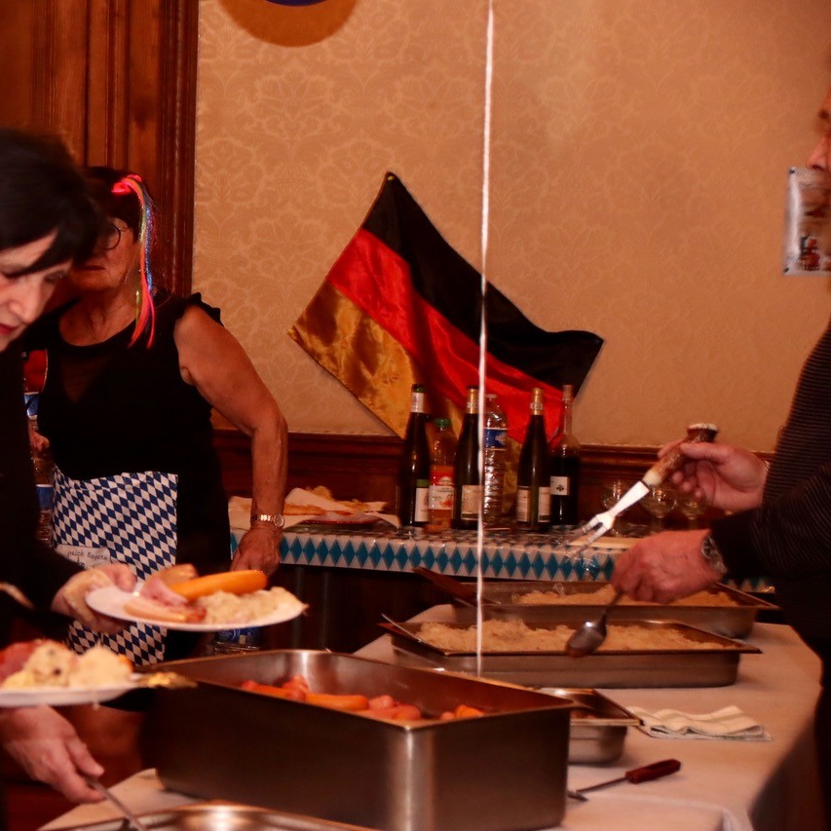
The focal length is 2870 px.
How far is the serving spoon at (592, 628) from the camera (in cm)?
516.7
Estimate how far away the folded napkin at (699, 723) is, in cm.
501.7
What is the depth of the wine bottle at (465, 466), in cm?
667.9
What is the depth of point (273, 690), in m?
4.054
